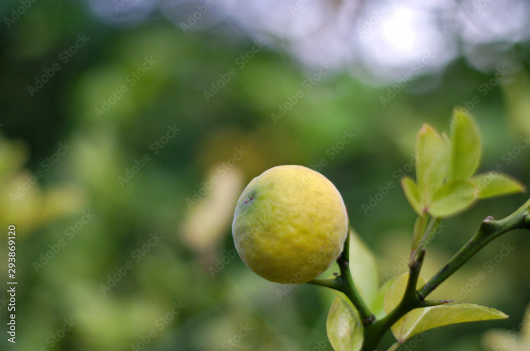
<question>Work out how long the green leaf located at [432, 313] is. Answer in cm. Leave out the unit.</question>
<answer>4.0</answer>
<question>Estimate the lemon located at [289, 225]'s real width, not how big it looks in the image. Answer in cm. Leave out the unit.</question>
<answer>3.9</answer>
<question>Estimate how far from the lens the lemon located at [289, 225] is. Answer in cm. Leave out the unit.</question>
<answer>18.7</answer>
<question>Give me the depth of the green leaf located at [432, 313]. Answer in cm. Leave out the unit.</question>
<answer>19.2</answer>
<question>What's the green leaf located at [432, 313]'s width in cm? Leave out the unit.</question>
<answer>1.6</answer>
